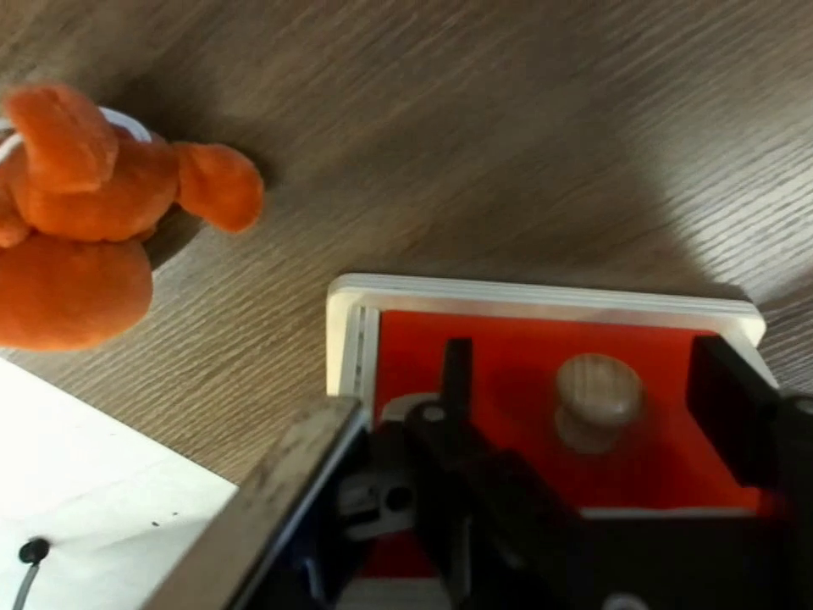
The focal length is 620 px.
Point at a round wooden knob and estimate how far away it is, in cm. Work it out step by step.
Pixel: (600, 393)
Endpoints: (596, 454), (601, 355)
Span in pixels = √((601 - 596)² + (454 - 355)²) = 99 px
Physical span ≈ 2.6 cm
Depth = focal length · physical span / span in pixels = 620 · 2.6 / 99 = 16.3 cm
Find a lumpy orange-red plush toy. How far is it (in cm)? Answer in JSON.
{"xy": [69, 220], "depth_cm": 14.4}
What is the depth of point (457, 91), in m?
0.163
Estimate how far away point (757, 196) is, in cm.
18.6
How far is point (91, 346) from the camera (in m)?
0.162
